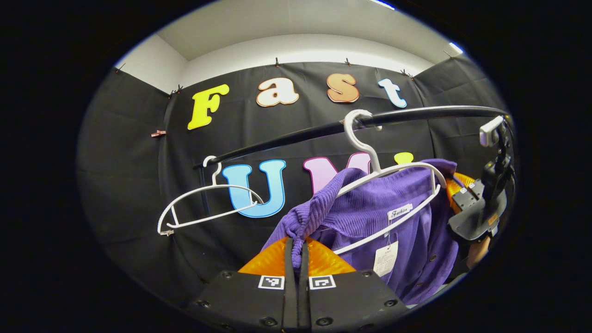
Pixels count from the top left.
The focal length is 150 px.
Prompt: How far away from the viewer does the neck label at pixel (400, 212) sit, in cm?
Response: 17

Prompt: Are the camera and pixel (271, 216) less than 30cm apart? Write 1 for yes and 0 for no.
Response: 0

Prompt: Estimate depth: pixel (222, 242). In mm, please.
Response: 701

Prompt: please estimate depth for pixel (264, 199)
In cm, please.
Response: 71

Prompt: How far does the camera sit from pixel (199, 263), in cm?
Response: 66

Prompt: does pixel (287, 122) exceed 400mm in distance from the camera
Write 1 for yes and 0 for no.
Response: 1

